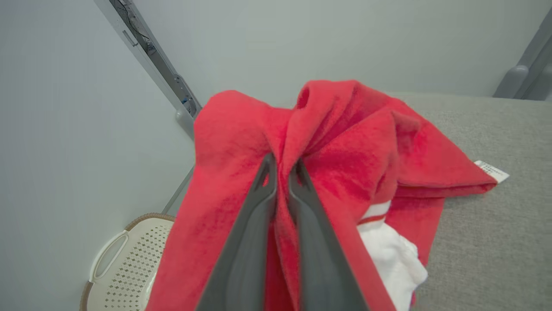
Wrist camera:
Q1. Please compute the straight-line distance between point x=184, y=20 and point x=128, y=130.
1: 5.6 inches
2: 9.0 inches
3: 14.6 inches
A1. 3

Q2. Please compute the straight-line distance between the laundry basket near x=130, y=259 and the thin white label near x=491, y=170.
1: 27.9 inches
2: 7.2 inches
3: 14.2 inches
A2. 1

Q3. Please compute the straight-line distance between point x=485, y=208 and point x=491, y=254.
1: 0.7 inches
2: 1.5 inches
3: 3.2 inches
4: 0.3 inches
A3. 2

Q4. Please compute the straight-line distance between point x=385, y=43 and point x=188, y=147.
1: 24.3 inches
2: 51.0 inches
A4. 1

